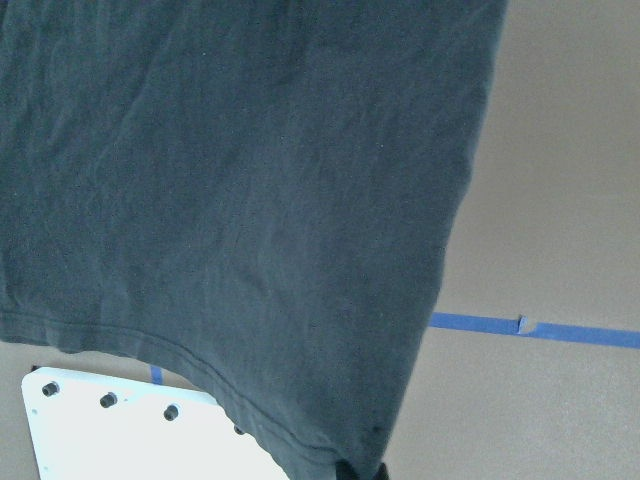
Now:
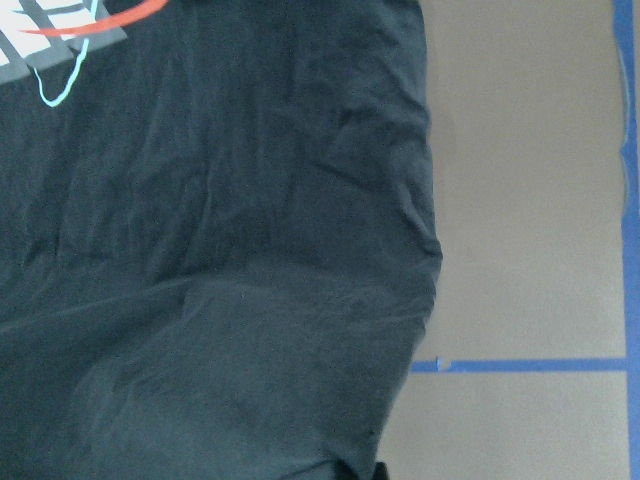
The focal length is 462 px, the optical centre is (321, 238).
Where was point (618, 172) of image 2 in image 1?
out of view
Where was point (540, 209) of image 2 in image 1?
out of view
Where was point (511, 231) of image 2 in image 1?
out of view
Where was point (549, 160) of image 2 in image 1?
out of view
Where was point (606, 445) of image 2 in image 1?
out of view
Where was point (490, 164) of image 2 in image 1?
out of view
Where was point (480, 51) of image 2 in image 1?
out of view
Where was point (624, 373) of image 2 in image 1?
out of view
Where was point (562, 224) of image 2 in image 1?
out of view
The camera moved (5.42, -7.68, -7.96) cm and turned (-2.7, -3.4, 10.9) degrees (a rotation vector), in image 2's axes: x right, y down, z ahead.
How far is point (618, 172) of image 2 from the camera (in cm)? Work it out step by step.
Same point in image 1: out of view, so can't triangulate
Depth ~ 27.1 cm
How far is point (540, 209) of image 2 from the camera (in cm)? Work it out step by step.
Same point in image 1: out of view, so can't triangulate
Depth ~ 29.0 cm
